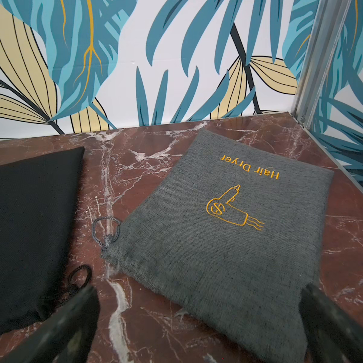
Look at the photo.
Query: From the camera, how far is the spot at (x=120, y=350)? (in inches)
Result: 6.8 inches.
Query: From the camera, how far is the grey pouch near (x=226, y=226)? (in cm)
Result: 23.5 centimeters.
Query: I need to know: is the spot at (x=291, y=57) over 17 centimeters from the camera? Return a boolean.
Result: True
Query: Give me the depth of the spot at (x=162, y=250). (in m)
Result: 0.216 meters.
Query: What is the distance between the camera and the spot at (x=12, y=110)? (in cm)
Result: 42.9 centimeters.
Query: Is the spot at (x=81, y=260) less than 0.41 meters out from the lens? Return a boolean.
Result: True
